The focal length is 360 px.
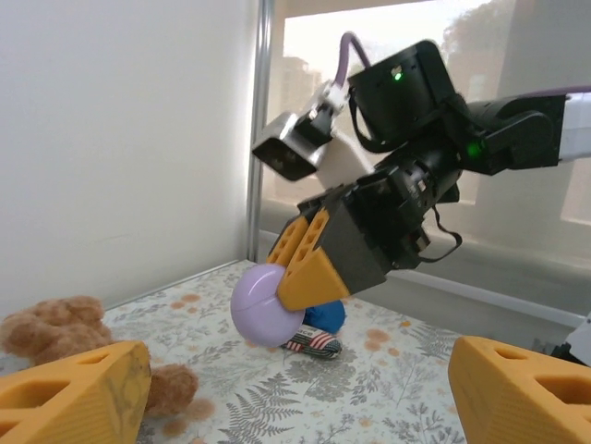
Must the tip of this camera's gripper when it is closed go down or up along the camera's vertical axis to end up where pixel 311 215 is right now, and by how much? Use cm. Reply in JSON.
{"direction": "up", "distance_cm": 3.9}

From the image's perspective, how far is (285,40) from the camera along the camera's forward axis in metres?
0.959

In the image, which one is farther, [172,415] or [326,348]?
[326,348]

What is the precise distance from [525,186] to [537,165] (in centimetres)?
53.5

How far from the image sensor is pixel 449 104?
0.286 meters

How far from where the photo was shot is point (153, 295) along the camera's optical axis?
2.590 feet

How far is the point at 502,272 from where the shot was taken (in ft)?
2.574

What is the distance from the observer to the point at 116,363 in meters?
0.079

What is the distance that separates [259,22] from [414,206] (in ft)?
2.914

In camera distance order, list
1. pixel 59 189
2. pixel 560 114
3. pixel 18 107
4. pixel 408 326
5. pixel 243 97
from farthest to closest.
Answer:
pixel 243 97, pixel 408 326, pixel 59 189, pixel 18 107, pixel 560 114

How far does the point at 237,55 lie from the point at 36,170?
0.545 m

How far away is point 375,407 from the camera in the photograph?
1.702 ft

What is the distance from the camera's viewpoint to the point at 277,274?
224 millimetres

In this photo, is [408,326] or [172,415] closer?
[172,415]

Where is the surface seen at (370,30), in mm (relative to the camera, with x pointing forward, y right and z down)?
(847, 186, -450)

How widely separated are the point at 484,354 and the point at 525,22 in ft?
2.773

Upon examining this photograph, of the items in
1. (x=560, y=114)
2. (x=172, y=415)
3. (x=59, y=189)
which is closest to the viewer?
(x=560, y=114)

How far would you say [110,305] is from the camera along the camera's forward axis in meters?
0.769

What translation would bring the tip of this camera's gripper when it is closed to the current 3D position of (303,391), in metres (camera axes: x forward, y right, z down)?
(0.445, 0.016, 0.217)

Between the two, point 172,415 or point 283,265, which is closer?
point 283,265

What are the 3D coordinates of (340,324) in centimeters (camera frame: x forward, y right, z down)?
(71.8, 9.6, 20.1)

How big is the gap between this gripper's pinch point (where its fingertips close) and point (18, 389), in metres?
0.060

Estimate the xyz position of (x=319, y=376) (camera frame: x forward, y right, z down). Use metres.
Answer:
(0.575, 0.045, 0.245)

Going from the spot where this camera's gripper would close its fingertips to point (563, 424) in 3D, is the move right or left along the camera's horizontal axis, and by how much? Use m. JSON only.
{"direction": "right", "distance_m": 0.040}

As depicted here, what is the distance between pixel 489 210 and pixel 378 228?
26.05 inches

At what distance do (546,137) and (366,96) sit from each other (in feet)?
0.462

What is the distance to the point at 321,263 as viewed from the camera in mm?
210
